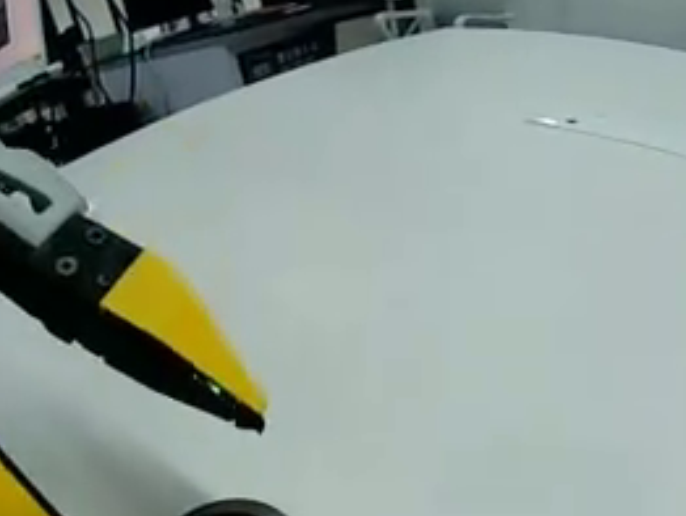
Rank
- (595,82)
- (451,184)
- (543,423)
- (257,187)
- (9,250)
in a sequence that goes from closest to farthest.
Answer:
(9,250) → (543,423) → (451,184) → (257,187) → (595,82)

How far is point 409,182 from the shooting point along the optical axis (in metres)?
0.35

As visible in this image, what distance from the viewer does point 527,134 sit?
412 millimetres

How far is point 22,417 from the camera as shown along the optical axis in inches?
8.00

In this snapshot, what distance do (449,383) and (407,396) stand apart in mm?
16

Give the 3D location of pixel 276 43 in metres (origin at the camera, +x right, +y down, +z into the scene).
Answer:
(-0.238, -0.892, 2.165)

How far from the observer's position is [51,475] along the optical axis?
171 mm

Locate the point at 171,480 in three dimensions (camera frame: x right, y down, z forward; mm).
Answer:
(-55, 72, 164)

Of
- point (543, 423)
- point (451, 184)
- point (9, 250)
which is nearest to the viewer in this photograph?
point (9, 250)

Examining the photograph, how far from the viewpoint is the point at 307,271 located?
272 mm

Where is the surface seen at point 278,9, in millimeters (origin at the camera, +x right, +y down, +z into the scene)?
(-248, -1181, 2425)

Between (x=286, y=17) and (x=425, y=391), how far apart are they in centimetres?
226.7

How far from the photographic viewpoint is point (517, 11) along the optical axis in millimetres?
2050

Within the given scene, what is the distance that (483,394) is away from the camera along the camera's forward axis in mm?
182

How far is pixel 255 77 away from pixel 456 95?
179.4 cm

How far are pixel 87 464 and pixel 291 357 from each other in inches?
3.48

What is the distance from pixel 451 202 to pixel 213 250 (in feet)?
0.46

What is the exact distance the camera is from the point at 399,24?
2356mm

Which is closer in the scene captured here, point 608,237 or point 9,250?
point 9,250

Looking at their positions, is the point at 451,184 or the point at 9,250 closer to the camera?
the point at 9,250

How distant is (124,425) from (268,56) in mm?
2182

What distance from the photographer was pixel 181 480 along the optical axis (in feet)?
0.54

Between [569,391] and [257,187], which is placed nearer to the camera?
[569,391]
